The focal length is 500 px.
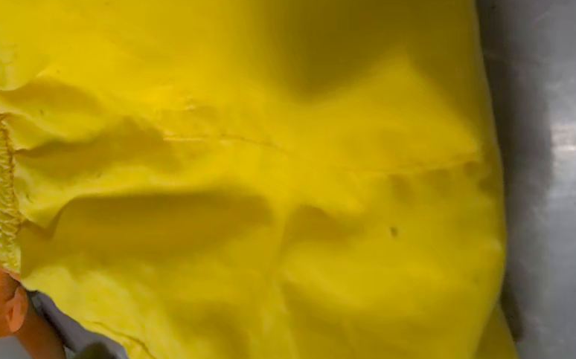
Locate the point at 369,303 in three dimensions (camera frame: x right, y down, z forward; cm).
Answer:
(2.0, 2.7, 12.4)

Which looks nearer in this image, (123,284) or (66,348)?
(123,284)

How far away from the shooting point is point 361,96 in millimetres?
97

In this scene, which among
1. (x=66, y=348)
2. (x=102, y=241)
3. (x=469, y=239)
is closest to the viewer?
(x=469, y=239)

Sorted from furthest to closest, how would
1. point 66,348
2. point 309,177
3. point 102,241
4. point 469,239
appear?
point 66,348
point 102,241
point 309,177
point 469,239

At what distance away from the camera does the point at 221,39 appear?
0.102m

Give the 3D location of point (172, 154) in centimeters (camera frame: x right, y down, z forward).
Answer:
(-3.5, -0.8, 16.4)

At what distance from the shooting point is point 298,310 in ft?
0.445

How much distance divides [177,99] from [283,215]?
43 millimetres

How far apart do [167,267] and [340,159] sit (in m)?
0.078

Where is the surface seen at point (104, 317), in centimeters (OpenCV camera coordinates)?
(-6.3, 4.3, 19.5)

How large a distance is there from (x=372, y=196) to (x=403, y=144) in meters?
0.016

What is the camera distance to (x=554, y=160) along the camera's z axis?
0.349ft

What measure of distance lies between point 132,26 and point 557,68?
9.2cm

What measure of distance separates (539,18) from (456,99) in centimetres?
2.4

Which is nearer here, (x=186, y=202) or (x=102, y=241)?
(x=186, y=202)

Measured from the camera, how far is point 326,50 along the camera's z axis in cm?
9.3

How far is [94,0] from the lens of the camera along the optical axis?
112mm

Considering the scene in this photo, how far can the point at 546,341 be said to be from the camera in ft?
0.455

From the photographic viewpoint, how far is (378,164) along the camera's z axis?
0.349ft

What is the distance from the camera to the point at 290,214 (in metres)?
0.136

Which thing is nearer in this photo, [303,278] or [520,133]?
[520,133]

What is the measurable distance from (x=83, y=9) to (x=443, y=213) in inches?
3.60
